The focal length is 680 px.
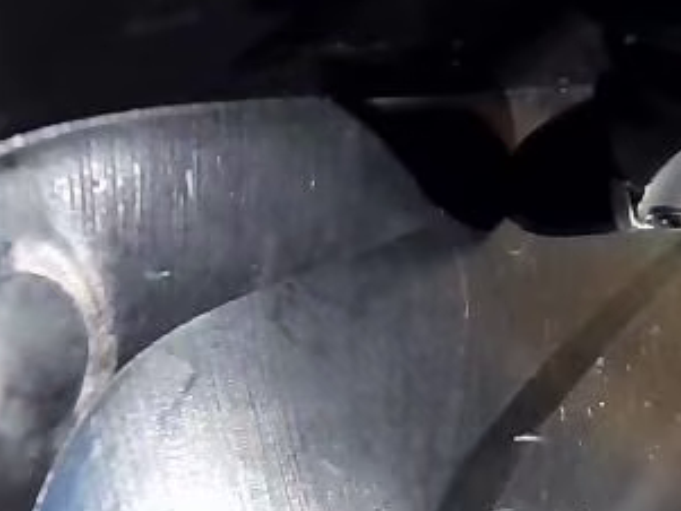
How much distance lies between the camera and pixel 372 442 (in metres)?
0.088

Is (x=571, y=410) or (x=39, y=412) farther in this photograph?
(x=571, y=410)

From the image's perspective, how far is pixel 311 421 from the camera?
0.279 ft

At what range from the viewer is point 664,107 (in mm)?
67

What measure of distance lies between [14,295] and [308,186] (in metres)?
0.038

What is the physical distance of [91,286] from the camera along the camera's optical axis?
7.7cm

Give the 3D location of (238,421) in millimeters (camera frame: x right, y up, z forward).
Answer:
(-12, -20, 81)

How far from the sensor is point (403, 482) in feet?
0.294

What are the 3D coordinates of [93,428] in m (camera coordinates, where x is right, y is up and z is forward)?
(-0.027, -0.019, 0.074)

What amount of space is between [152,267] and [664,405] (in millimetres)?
93

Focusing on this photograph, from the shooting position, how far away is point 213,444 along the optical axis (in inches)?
3.09

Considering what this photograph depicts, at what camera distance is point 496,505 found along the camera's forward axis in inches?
3.75

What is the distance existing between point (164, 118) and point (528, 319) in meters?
0.062

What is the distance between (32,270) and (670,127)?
0.068 metres

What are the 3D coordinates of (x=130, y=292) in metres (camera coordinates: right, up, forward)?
(-0.024, -0.004, 0.079)

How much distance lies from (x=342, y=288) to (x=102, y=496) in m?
0.039

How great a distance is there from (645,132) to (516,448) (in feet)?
0.165

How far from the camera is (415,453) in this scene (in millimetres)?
92

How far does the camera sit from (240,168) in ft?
0.284
